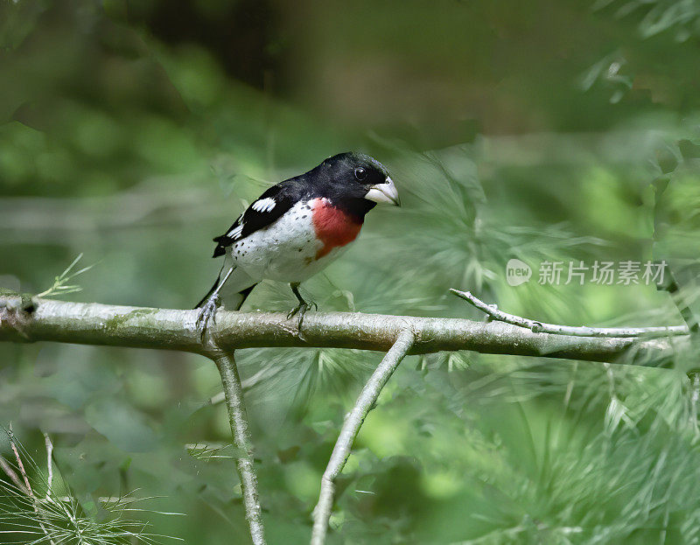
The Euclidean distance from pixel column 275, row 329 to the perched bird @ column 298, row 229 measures seven centimetres.
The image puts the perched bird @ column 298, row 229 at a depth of sixty-nine centimetres.
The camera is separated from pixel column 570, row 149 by ninety-five centimetres.
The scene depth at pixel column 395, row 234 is seventy-nine centimetres.
